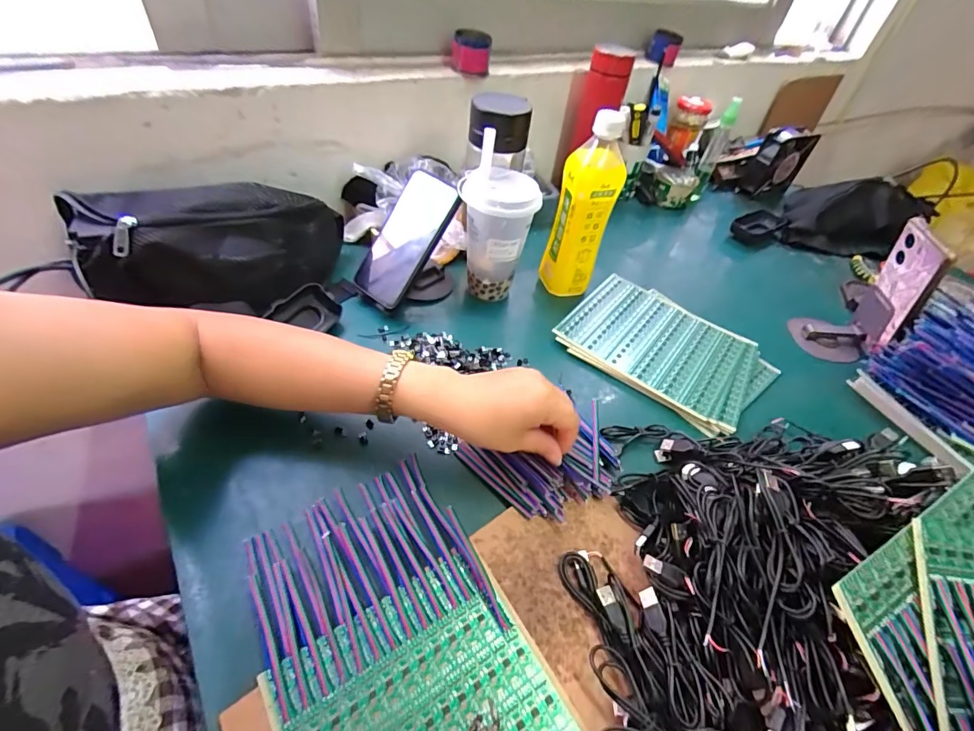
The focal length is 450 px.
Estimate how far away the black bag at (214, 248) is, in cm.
49.8
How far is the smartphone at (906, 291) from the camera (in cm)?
53.3
